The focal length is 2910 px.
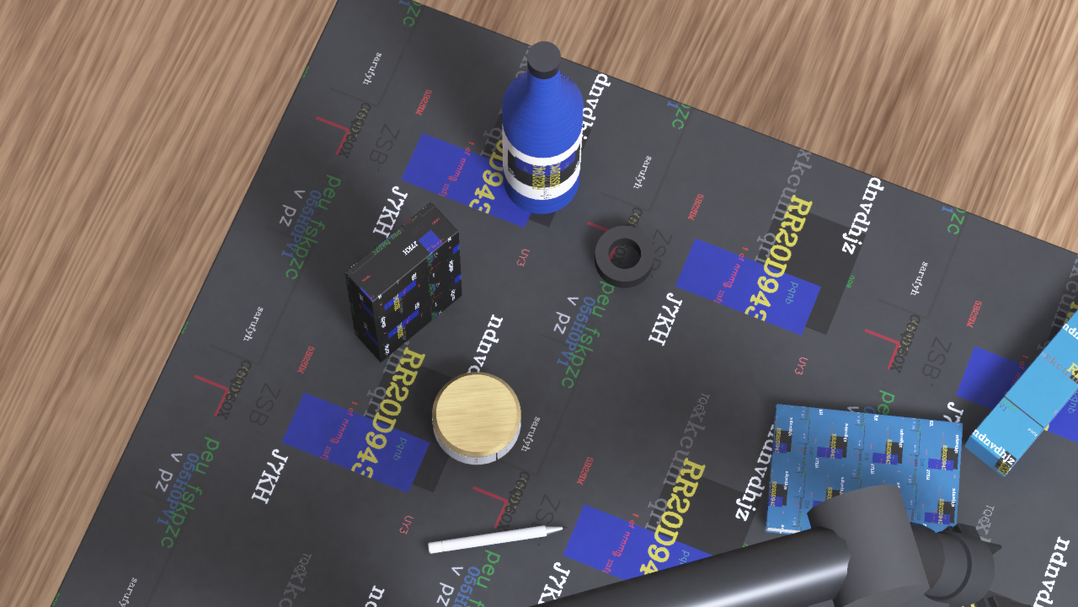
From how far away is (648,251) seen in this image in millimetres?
2848

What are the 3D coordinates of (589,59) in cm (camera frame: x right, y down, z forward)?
(6.6, -31.5, 376.0)

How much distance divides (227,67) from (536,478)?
1.140 meters

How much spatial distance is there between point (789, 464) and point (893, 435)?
105 millimetres

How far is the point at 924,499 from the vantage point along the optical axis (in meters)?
2.771

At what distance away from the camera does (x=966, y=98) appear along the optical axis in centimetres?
374.7

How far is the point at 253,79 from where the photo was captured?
3747 millimetres

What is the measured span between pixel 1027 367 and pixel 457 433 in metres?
0.559

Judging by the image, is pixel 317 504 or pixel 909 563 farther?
pixel 317 504

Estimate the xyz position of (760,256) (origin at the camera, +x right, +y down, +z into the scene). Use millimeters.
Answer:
(219, -46, 2868)

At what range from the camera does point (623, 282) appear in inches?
111.79

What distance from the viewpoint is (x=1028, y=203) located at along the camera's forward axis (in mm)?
3701

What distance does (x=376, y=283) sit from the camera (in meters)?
2.662

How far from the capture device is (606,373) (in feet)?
9.277

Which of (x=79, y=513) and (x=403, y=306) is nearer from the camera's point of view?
(x=403, y=306)

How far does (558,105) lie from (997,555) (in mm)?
602

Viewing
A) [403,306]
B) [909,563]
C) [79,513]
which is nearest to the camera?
[909,563]
